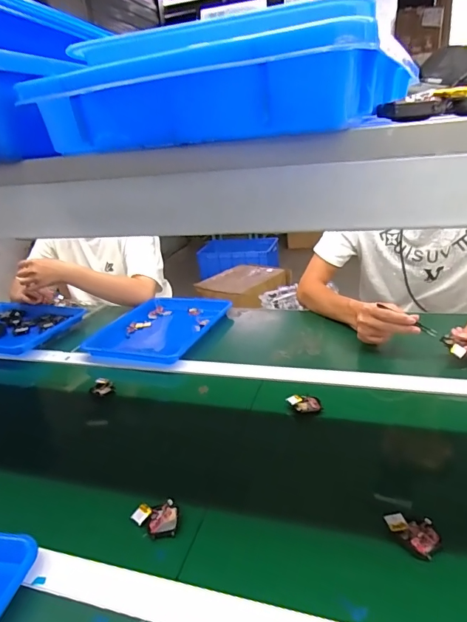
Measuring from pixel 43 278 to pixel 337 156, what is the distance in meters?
0.93

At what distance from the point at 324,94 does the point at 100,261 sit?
1.16 meters

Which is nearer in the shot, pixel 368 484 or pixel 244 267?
pixel 368 484

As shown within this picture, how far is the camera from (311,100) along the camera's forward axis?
0.21 metres

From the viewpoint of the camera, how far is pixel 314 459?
3.477 feet

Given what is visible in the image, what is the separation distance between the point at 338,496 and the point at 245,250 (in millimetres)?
2008

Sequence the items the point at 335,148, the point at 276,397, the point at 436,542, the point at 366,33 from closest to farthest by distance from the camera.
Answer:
the point at 366,33 < the point at 335,148 < the point at 436,542 < the point at 276,397

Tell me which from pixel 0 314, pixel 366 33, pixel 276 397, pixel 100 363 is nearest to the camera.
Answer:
pixel 366 33

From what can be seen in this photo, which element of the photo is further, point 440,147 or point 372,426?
point 372,426

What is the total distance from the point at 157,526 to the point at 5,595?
15.7 cm

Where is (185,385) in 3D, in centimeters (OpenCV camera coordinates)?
(-8.8, 13.7, 78.7)

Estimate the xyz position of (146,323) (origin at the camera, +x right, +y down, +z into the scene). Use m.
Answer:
(-0.212, 0.032, 1.041)

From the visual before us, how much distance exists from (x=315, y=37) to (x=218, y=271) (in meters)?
2.64

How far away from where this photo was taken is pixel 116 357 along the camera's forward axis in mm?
954

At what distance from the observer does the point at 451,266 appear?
960 millimetres

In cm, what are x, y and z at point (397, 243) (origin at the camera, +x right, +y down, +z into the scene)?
(37.8, -15.5, 97.9)

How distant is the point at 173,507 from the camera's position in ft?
1.69

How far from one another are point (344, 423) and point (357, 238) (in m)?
0.44

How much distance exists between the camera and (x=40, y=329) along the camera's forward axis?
1015 millimetres

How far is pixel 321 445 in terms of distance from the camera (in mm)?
1051

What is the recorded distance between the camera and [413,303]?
1051 mm

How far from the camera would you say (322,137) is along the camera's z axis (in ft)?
0.76

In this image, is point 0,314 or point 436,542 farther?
point 0,314
